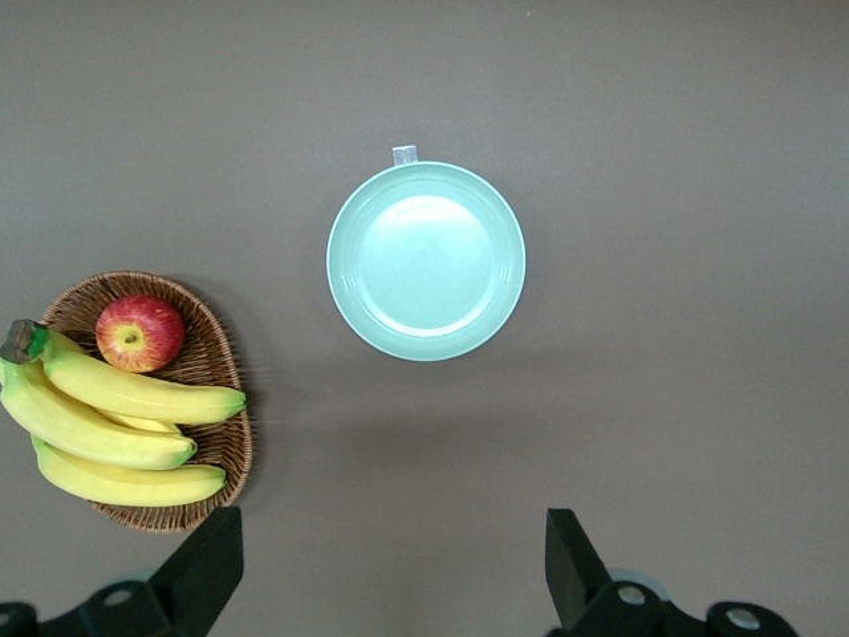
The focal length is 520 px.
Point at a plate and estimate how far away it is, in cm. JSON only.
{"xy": [426, 246], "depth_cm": 52.7}
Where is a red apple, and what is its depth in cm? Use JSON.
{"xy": [139, 331], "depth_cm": 47.7}
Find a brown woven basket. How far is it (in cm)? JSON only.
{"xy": [204, 361], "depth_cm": 53.8}
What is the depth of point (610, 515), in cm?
56.8
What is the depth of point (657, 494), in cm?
56.5
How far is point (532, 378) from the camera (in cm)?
54.9
